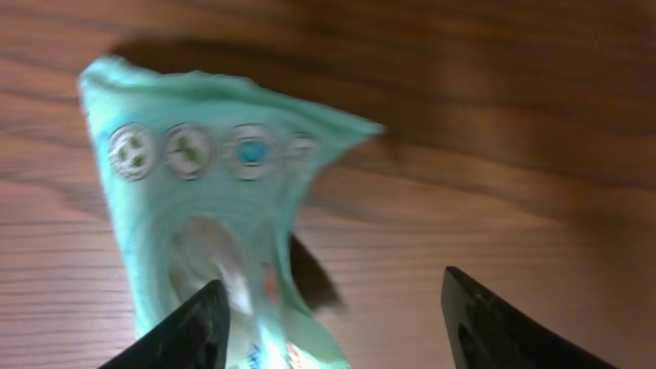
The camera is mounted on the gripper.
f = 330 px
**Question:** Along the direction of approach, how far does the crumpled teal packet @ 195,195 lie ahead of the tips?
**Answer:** 2.1 centimeters

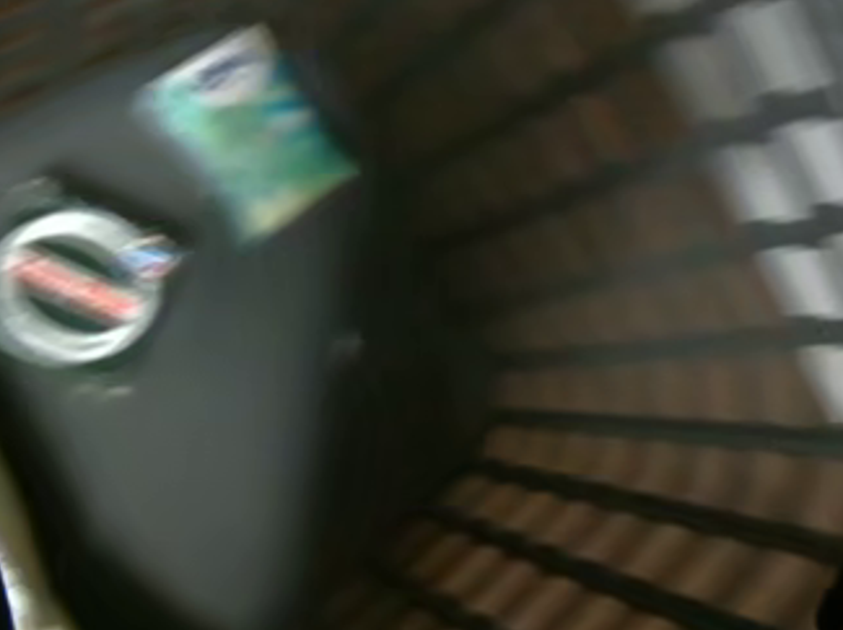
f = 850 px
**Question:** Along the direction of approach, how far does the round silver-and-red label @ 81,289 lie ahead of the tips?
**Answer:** 24.0 centimeters

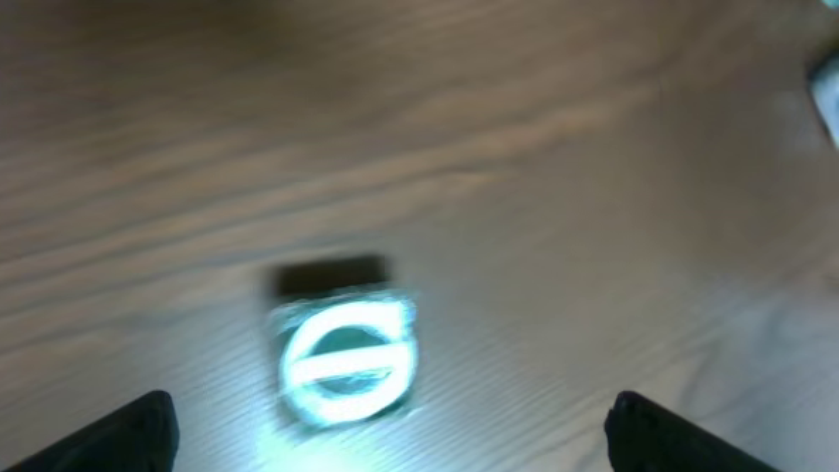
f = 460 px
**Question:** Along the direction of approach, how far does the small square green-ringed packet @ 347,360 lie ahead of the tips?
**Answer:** 12.1 centimeters

